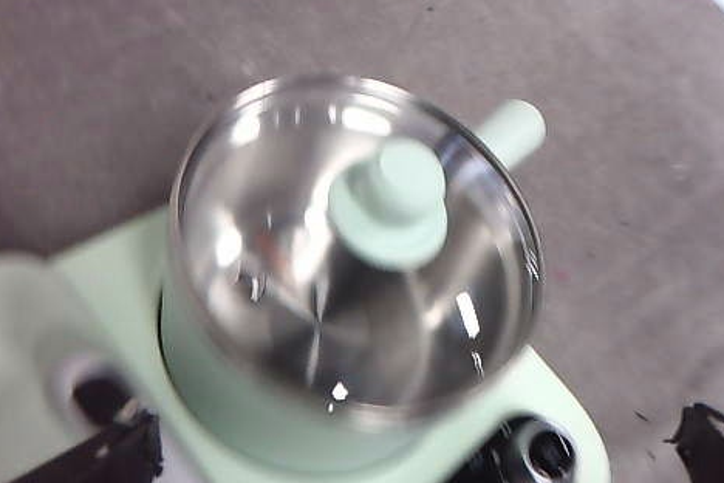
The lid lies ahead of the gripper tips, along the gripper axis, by 5.8 in.
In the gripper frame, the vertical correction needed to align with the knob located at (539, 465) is 5.8 in down.
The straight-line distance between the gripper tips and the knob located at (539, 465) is 9.6 in.
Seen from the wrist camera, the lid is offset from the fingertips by 1.1 in to the left.
